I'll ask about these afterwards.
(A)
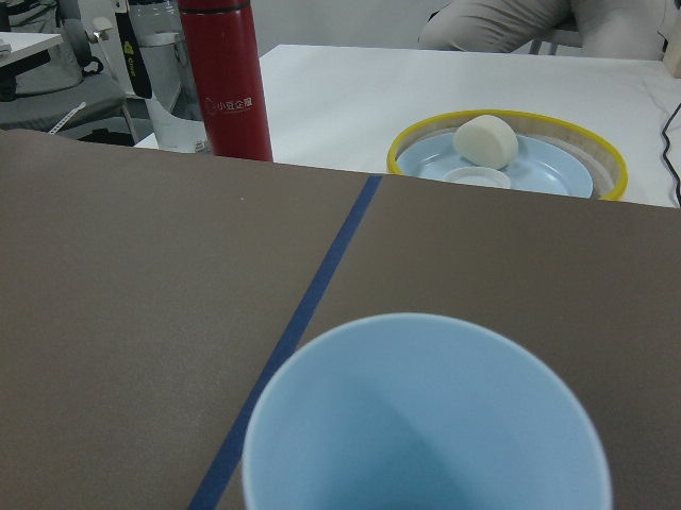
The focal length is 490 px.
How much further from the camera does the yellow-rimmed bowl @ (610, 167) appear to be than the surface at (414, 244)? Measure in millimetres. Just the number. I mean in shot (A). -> 164
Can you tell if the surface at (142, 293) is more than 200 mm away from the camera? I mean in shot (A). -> Yep.
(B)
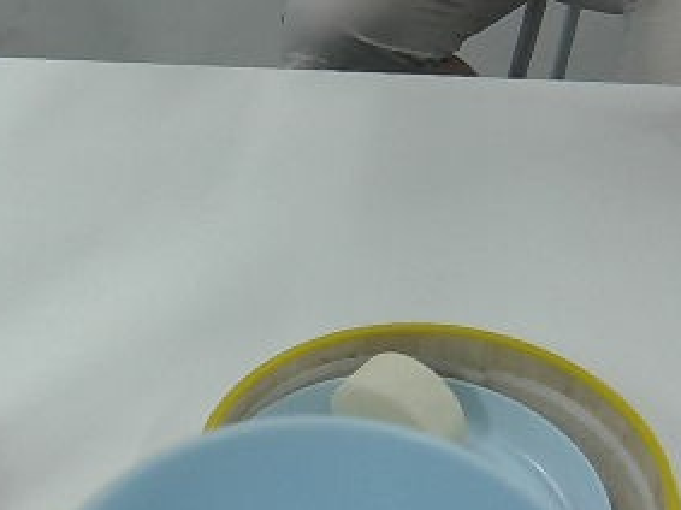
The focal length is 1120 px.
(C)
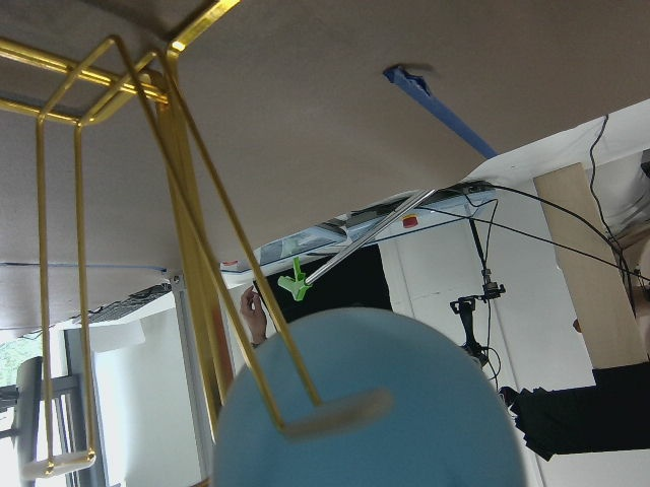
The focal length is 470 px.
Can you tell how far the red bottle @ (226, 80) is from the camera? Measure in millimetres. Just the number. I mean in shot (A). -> 445
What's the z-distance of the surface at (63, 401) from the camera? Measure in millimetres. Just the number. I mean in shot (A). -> 219
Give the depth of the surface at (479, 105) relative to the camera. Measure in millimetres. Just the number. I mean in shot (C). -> 319
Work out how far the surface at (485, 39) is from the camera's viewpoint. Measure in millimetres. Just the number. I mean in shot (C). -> 242
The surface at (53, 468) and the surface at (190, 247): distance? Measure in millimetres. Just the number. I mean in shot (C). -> 108
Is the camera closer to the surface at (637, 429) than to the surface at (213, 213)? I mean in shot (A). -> Yep.
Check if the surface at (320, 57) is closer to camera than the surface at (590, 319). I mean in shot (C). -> Yep.
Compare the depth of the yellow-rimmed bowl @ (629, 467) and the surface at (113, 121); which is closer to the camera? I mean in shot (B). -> yellow-rimmed bowl @ (629, 467)
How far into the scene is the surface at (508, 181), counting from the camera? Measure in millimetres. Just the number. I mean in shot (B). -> 848
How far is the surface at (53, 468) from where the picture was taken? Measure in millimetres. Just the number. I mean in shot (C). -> 194
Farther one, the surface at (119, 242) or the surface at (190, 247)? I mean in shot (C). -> surface at (119, 242)
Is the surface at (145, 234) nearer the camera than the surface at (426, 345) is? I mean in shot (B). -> Nope.
